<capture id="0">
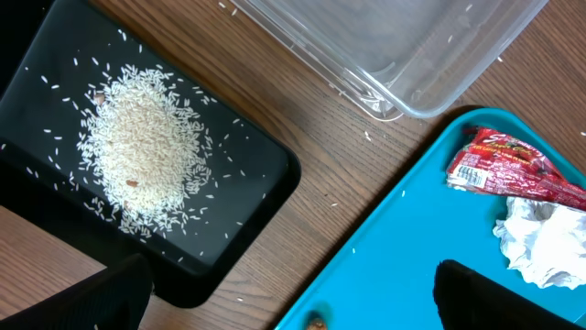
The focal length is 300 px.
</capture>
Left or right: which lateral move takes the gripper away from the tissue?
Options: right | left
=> left
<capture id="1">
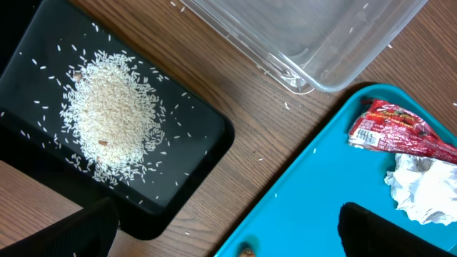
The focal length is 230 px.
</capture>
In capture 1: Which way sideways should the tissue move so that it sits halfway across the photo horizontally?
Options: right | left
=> left
